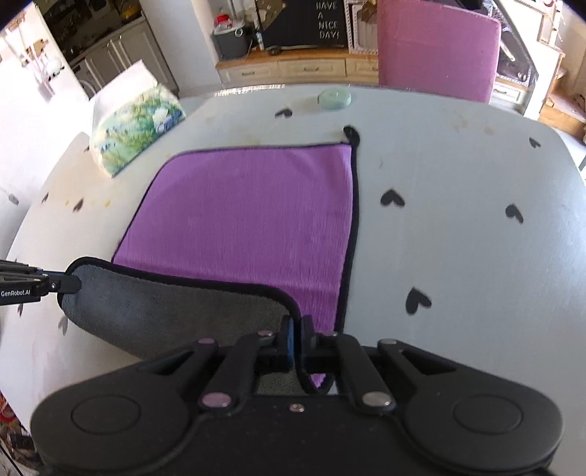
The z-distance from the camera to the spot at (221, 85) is 1838 millimetres.
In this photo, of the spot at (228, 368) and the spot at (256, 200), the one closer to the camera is the spot at (228, 368).
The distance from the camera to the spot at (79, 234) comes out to 341 millimetres.
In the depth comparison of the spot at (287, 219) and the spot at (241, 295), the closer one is the spot at (241, 295).
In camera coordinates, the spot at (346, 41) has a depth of 1414 millimetres.
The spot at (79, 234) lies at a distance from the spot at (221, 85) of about 2023 millimetres.
